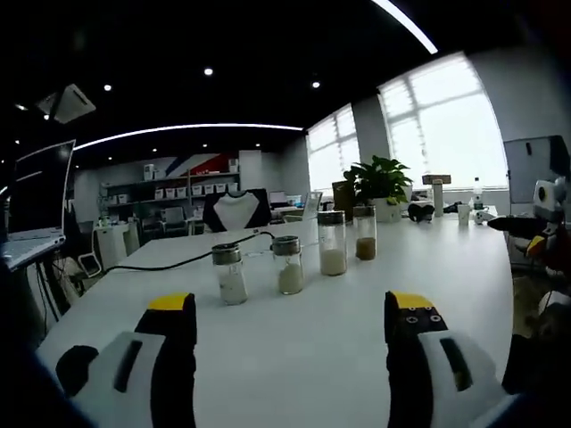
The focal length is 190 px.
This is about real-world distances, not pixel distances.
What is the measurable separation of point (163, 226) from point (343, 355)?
4383mm

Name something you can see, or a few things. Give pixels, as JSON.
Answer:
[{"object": "black cable", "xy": [168, 267]}]

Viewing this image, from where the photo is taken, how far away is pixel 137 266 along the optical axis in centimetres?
39.3

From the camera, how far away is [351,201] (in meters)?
1.09

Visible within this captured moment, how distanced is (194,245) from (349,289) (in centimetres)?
65.4

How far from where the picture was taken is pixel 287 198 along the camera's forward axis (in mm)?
3696

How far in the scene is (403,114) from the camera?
6.806 feet

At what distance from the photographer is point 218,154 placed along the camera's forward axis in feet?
16.27

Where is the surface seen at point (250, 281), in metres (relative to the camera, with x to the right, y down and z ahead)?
(-0.081, 0.133, 0.344)

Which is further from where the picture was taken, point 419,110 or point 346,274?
point 419,110

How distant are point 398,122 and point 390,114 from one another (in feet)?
0.67

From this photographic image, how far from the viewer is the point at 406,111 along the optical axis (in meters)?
2.02

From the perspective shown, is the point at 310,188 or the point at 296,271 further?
the point at 310,188

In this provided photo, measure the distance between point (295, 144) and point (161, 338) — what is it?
5.09m

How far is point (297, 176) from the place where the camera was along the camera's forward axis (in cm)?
490.9

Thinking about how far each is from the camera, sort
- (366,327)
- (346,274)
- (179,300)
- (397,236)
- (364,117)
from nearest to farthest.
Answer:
(179,300), (366,327), (346,274), (397,236), (364,117)

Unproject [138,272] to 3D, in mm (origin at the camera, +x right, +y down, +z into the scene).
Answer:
(-401, 156, 352)

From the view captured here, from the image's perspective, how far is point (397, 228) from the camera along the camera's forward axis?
714 millimetres
